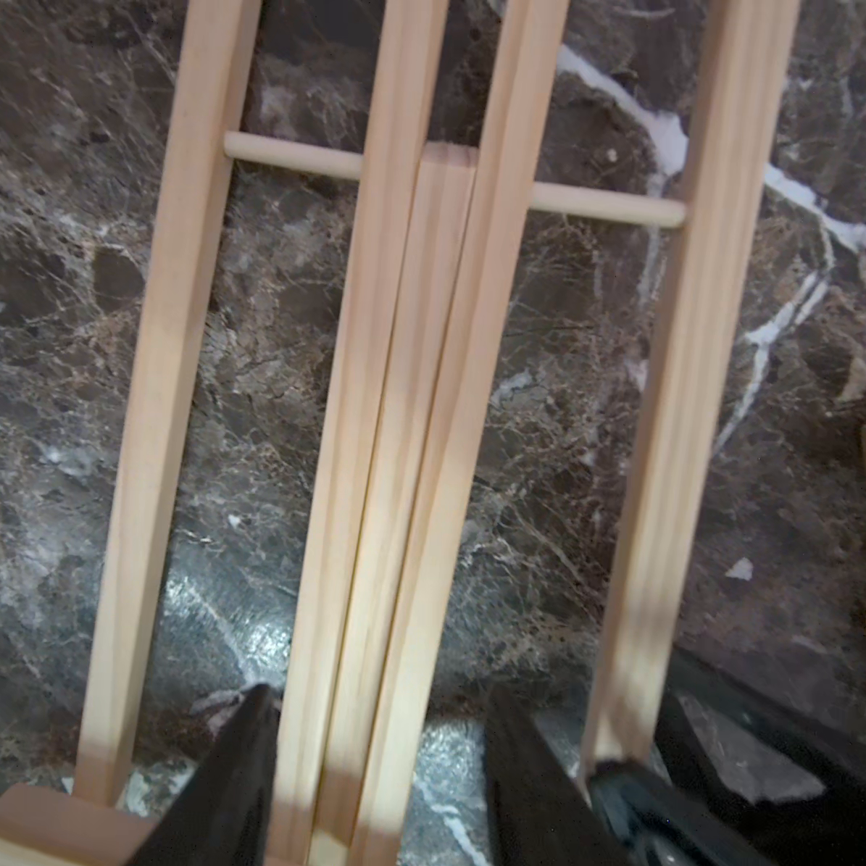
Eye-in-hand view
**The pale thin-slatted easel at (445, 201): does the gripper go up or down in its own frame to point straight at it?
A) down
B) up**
B

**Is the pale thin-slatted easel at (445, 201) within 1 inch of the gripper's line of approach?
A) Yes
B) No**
B

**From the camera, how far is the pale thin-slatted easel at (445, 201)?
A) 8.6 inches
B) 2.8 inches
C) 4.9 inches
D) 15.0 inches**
C

